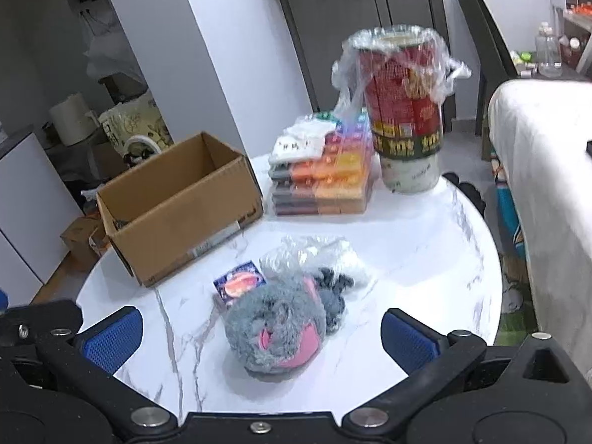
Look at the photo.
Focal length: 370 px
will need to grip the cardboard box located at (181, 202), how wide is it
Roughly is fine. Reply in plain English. The span of the cardboard box located at (181, 202) from edge to edge is 0.20 m.
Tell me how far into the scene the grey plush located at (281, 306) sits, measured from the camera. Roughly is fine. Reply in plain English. From where the picture was taken, the grey plush located at (281, 306) is about 0.31 m away.
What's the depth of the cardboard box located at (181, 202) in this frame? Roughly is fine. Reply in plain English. From the viewpoint of this photo, the cardboard box located at (181, 202) is 0.45 m away.
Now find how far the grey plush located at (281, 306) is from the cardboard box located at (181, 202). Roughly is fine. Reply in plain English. Straight-line distance, the cardboard box located at (181, 202) to the grey plush located at (281, 306): 0.21 m.
